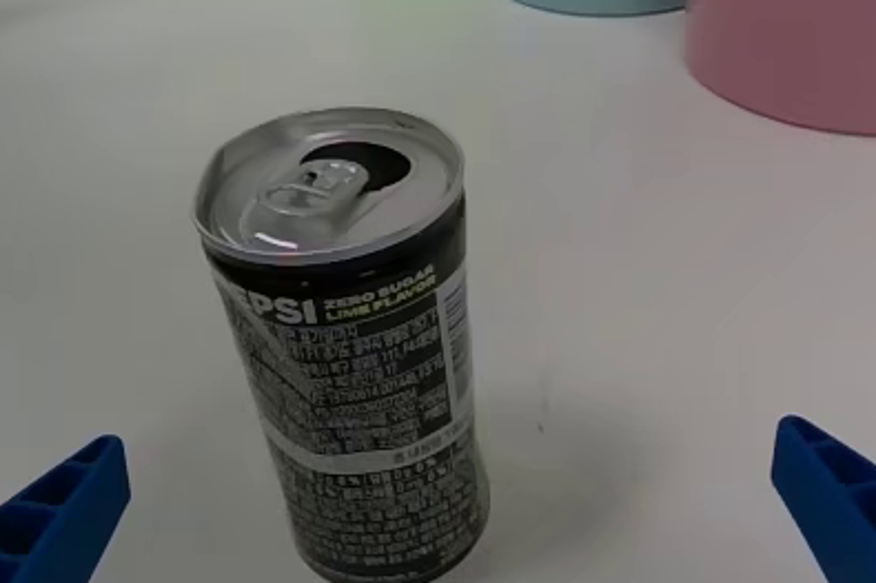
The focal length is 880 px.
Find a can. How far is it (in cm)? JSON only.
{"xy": [342, 275], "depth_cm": 15.0}
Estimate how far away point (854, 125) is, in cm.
35.3
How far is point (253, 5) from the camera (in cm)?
52.6
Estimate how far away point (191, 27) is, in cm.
50.7
